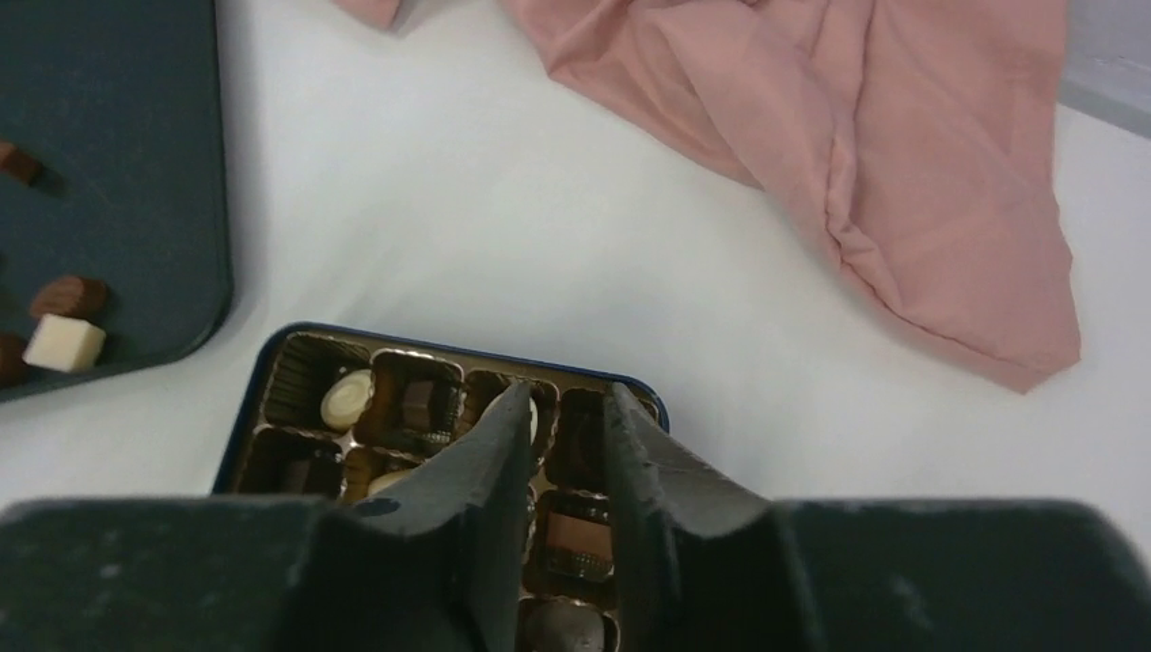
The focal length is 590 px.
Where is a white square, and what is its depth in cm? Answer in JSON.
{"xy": [65, 345], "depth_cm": 30.8}
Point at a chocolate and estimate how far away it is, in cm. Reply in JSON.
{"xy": [73, 298], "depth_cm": 31.9}
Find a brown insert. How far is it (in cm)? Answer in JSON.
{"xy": [293, 461], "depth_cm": 27.4}
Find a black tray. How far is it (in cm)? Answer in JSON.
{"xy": [109, 75], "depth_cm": 38.1}
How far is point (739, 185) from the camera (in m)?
0.33
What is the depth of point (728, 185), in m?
0.33
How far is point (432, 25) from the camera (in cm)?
37.6
